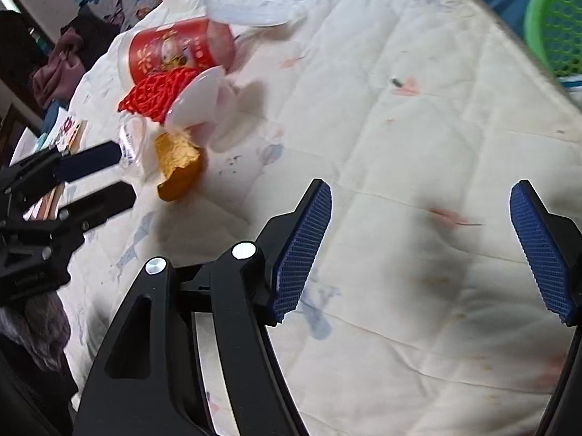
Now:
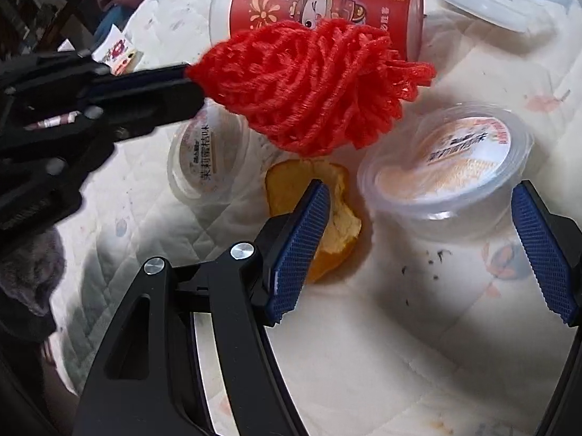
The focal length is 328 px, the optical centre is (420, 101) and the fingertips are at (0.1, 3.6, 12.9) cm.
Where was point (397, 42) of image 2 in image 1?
[205, 53]
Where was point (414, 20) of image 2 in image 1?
[218, 40]
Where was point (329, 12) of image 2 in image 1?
[173, 47]
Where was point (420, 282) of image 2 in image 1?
[227, 176]
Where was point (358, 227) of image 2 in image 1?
[196, 154]
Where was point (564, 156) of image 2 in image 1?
[298, 87]
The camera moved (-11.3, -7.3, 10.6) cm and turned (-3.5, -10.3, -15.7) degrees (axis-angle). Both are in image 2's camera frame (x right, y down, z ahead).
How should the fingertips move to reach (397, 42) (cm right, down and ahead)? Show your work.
Match in image 1: (205, 53)
Lens distortion: too large to triangulate
Estimated depth ≈ 16.0 cm
Right of the camera = (x - centre x) * depth / focal length = (397 - 420) * 16.0 / 328 = -1.1 cm
Down from the camera = (y - centre y) * depth / focal length = (42 - 101) * 16.0 / 328 = -2.9 cm
Offset = (right, down, depth) - fingertips = (-1.1, -2.9, 16.0) - (0.1, 3.6, 12.9) = (-1.2, -6.5, 3.1) cm
Between the fingers? no
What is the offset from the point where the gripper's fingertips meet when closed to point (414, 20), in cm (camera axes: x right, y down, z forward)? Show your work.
Match in image 1: (218, 40)
Lens distortion: too large to triangulate
Estimated depth ≈ 17.1 cm
Right of the camera = (x - centre x) * depth / focal length = (414 - 420) * 17.1 / 328 = -0.3 cm
Down from the camera = (y - centre y) * depth / focal length = (20 - 101) * 17.1 / 328 = -4.2 cm
Offset = (right, down, depth) - fingertips = (-0.3, -4.2, 17.1) - (0.1, 3.6, 12.9) = (-0.4, -7.8, 4.2) cm
Between the fingers? no
